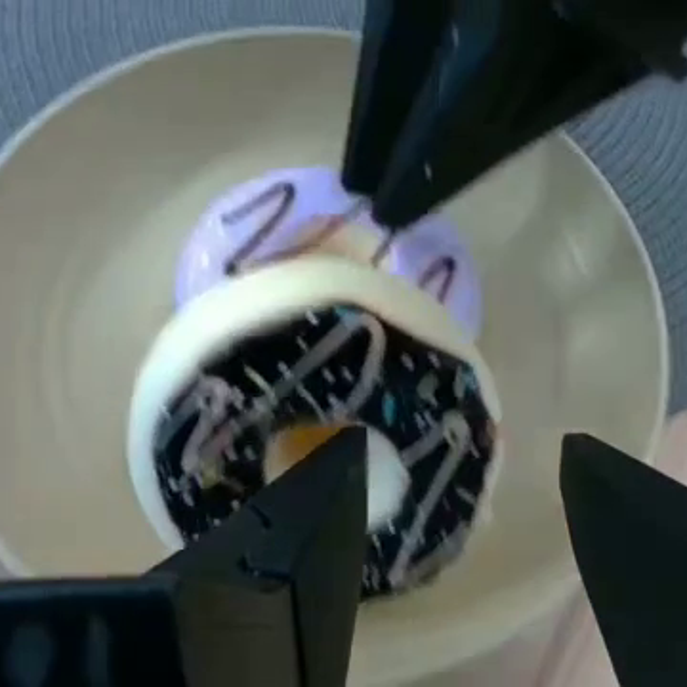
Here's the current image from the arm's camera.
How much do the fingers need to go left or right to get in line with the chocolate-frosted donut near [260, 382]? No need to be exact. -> Left by 41 mm
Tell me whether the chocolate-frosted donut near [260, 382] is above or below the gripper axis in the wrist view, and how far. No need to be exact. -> Up by 7 mm
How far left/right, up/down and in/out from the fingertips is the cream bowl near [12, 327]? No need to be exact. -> Left by 127 mm / up by 1 mm / forward by 71 mm
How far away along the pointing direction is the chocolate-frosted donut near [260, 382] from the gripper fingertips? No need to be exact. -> 16 mm
